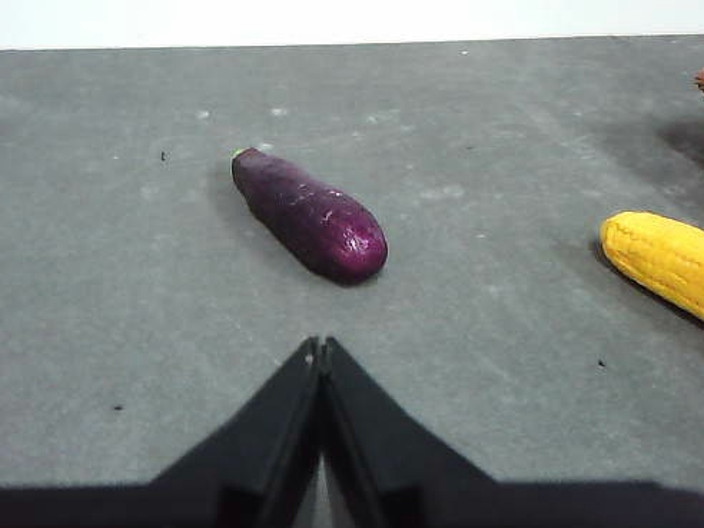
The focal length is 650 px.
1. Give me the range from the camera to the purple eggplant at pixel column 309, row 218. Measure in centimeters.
35
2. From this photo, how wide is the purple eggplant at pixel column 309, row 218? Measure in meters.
0.04
